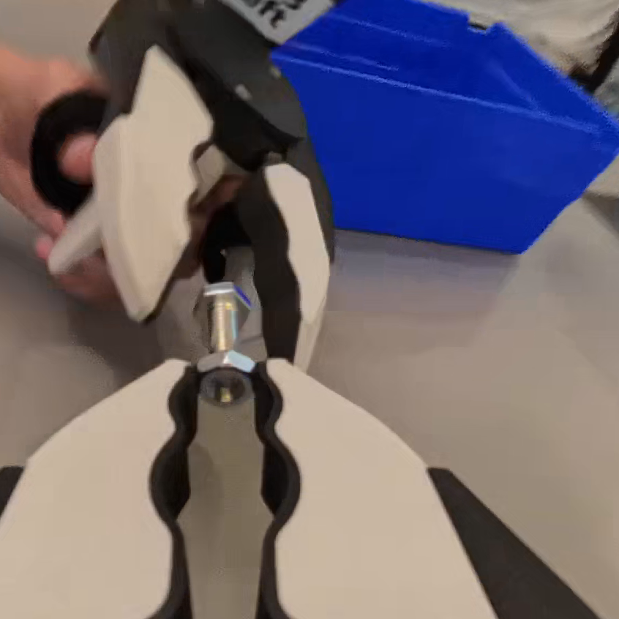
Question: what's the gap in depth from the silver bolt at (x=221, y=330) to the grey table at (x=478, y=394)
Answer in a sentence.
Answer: The distance from the camera to the grey table at (x=478, y=394) minus the distance to the silver bolt at (x=221, y=330) comes out to 8.2 inches.

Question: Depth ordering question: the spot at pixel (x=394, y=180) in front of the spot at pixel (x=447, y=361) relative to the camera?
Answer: No.

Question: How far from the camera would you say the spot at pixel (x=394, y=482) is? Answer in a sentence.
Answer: Looking through the camera, the spot at pixel (x=394, y=482) is about 3.6 inches away.

